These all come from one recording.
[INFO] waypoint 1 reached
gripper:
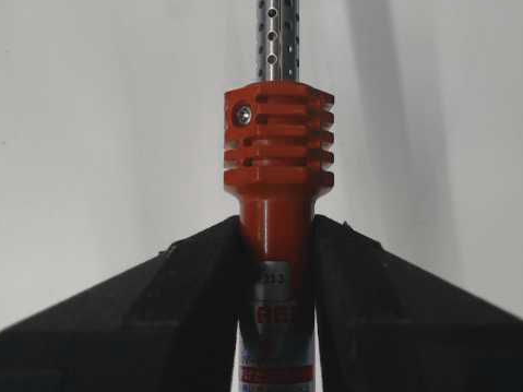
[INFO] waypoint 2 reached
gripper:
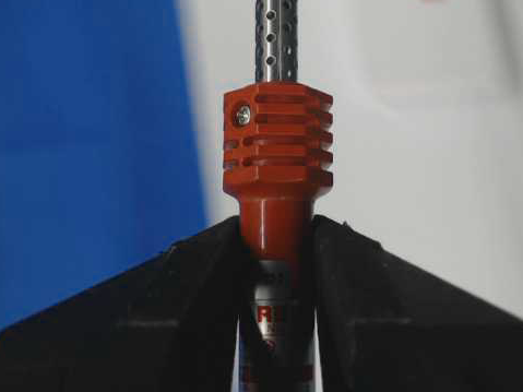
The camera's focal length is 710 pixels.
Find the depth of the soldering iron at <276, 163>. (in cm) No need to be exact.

15 cm

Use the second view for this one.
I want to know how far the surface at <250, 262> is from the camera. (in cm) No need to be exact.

15 cm

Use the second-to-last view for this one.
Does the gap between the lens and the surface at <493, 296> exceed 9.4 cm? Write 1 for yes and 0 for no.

1

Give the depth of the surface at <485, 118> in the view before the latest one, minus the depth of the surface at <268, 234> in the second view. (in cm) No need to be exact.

7 cm

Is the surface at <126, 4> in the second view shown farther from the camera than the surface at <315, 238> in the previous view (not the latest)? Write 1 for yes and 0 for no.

1

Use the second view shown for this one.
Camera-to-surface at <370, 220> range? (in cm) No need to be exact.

30 cm

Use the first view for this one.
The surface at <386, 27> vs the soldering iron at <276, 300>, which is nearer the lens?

The soldering iron at <276, 300>

